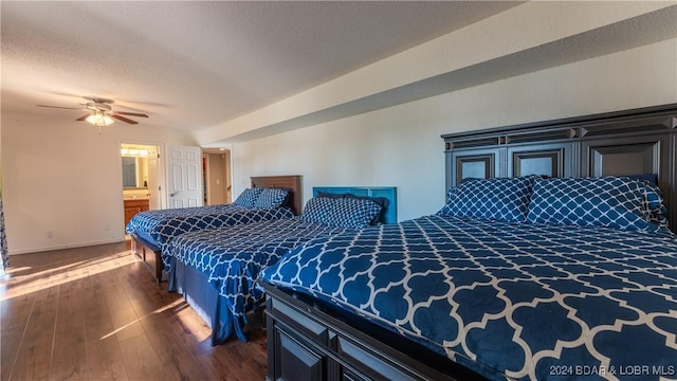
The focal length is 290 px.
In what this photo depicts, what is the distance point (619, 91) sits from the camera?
203cm

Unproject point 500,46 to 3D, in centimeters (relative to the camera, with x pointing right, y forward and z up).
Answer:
(109, 198, 97)

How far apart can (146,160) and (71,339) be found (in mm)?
5609

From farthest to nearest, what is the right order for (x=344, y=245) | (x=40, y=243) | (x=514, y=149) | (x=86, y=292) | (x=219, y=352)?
(x=40, y=243)
(x=86, y=292)
(x=514, y=149)
(x=219, y=352)
(x=344, y=245)

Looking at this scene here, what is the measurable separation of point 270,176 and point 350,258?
13.7 feet

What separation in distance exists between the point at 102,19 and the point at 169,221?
1.98m

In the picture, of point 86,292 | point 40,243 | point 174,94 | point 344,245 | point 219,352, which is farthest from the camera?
point 40,243

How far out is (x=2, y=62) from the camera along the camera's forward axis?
2.61 meters

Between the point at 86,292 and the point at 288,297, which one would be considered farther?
the point at 86,292

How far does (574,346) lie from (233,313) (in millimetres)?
1960

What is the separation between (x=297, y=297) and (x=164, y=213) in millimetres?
3390

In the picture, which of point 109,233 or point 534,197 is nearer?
point 534,197

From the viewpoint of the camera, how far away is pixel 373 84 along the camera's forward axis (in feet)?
9.05

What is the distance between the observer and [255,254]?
2.18 metres

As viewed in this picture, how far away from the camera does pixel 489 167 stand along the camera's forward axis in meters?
2.64

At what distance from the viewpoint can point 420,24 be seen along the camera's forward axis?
6.84 feet

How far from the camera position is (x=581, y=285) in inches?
33.3

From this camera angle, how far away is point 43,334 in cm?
223

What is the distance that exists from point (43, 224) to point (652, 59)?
761 centimetres

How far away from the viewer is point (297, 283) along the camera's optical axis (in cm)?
133

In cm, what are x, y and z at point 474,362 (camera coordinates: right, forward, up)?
(35, 77, -45)

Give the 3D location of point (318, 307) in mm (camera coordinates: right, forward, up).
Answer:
(-86, 1297, -515)

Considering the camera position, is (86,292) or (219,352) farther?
(86,292)
